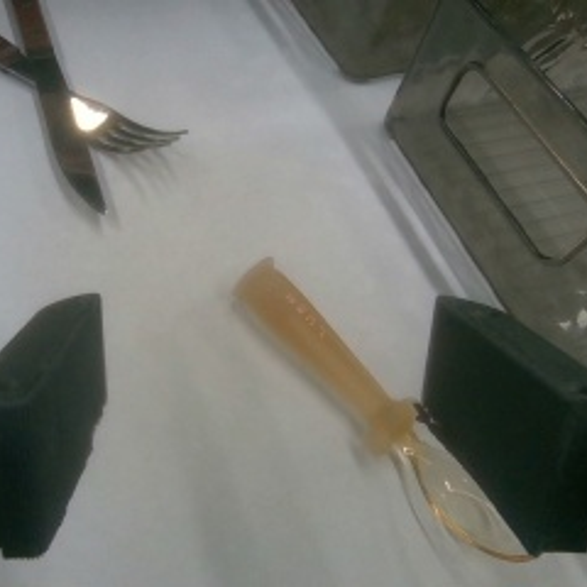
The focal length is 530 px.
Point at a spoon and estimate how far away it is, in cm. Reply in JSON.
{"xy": [461, 507], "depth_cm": 17.9}
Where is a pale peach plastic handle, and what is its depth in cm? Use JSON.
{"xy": [270, 294], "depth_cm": 19.8}
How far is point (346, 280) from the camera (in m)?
0.221
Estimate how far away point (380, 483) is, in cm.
18.0
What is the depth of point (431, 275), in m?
0.227
